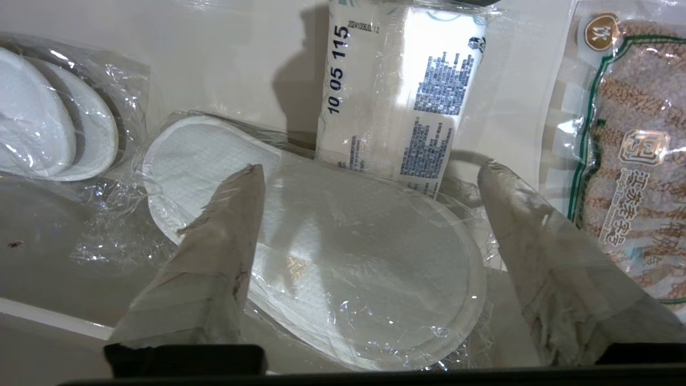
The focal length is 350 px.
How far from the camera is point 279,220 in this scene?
0.224m

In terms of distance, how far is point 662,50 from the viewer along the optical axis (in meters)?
0.201

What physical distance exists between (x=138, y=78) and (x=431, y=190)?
0.831 feet

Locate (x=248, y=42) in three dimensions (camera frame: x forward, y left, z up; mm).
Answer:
(254, 72, 112)

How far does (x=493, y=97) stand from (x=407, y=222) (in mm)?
114

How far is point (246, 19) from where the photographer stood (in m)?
0.246

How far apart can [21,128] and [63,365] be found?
0.205 metres

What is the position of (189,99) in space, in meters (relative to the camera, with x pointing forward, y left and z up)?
(0.287, 0.131, 0.079)

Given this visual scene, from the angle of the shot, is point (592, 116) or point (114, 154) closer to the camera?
point (592, 116)

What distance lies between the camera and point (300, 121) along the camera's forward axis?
0.905 feet

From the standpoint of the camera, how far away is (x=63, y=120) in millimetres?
280

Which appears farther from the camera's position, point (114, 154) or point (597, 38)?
point (114, 154)

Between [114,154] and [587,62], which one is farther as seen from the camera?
[114,154]

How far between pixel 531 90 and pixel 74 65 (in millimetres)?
356

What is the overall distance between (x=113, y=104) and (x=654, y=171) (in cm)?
40.2

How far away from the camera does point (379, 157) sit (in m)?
0.238

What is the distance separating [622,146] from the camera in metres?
0.217

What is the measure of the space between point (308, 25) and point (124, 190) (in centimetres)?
23.8

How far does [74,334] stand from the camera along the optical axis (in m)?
0.216

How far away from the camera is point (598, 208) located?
0.796 ft

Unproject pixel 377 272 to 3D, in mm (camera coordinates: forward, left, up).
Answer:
(203, -19, -46)
